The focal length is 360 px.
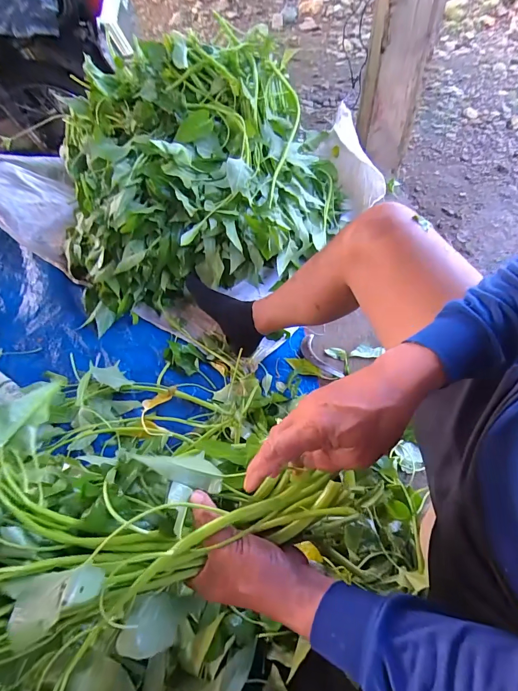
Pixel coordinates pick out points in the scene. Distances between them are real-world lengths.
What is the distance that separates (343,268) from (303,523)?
380 mm

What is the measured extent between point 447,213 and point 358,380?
1.656 m

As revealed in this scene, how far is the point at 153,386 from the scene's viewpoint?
2.755 feet

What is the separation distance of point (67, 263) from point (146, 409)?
59.8 cm

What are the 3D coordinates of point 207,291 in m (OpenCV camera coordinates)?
(-0.126, -0.133, 0.891)

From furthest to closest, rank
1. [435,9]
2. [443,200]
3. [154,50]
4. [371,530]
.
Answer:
[443,200] → [435,9] → [154,50] → [371,530]

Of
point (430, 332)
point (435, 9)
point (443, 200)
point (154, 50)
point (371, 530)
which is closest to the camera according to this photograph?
point (430, 332)

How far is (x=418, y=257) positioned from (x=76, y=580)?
21.64 inches

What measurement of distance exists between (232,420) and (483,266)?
4.247 feet

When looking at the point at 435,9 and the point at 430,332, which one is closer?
the point at 430,332

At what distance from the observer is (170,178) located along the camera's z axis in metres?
0.854

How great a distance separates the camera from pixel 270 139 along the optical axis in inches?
37.23

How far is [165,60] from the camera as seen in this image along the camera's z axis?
0.871 m

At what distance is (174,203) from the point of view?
859 mm

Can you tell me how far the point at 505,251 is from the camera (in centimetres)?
149.0

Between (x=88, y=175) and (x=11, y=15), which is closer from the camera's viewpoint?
(x=88, y=175)

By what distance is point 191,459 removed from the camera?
1.385 ft

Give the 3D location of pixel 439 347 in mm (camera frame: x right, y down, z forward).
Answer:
(168, 2, 337)

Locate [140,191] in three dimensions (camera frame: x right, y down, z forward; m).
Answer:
(-0.292, -0.378, 0.892)

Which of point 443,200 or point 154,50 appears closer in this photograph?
point 154,50

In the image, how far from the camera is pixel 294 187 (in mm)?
984

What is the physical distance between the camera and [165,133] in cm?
90.6

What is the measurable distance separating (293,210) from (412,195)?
1.042 metres
